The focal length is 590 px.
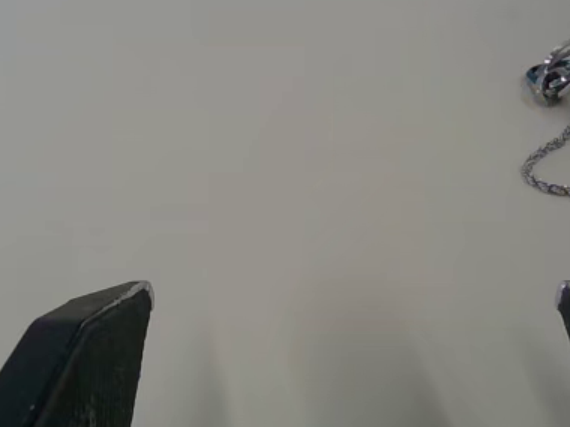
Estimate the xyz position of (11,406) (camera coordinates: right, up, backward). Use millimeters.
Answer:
(-29, -20, -61)

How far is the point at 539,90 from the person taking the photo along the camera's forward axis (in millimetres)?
195

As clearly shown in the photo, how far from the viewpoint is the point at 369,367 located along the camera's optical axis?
137 mm

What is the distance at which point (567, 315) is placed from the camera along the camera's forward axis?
0.316 feet

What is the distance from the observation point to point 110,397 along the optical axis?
7.9 centimetres

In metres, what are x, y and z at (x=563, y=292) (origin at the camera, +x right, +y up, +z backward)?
(0.047, -0.014, -0.098)

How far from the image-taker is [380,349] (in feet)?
0.458

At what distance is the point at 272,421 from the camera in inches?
5.10

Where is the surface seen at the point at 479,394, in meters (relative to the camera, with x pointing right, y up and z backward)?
(0.044, -0.041, -0.131)

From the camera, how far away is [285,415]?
0.131 meters

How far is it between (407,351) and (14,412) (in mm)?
98

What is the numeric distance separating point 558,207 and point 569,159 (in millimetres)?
21

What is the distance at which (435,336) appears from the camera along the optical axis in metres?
0.141

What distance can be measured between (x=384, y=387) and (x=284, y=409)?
0.077ft

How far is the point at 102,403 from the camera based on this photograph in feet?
0.250
